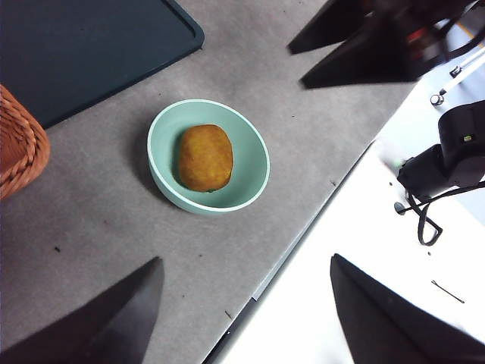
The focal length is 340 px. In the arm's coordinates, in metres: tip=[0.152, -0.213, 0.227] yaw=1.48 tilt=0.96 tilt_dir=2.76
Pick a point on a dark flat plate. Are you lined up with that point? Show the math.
Dark flat plate: at (83, 45)
Going straight down, the gripper lands at: (158, 339)
Gap right in the image ≈ -0.119 m
Gap up in the image ≈ 0.283 m
Image right, in the arm's axes = (cos(yaw), sin(yaw)) = (cos(1.48), sin(1.48)) = (0.091, 0.996)
Image up, in the arm's axes = (-sin(yaw), cos(yaw)) = (-0.996, 0.091)
Move = gap right × image right + gap up × image up = -0.119 × (0.091, 0.996) + 0.283 × (-0.996, 0.091) = (-0.293, -0.093) m
Target = tip + move = (0.152, -0.213) + (-0.293, -0.093) = (-0.141, -0.306) m
Distance to move = √((-0.293)² + (-0.093)²) = 0.307 m
Lined up (within 0.02 m)? 0.307 ≥ 0.02, so no
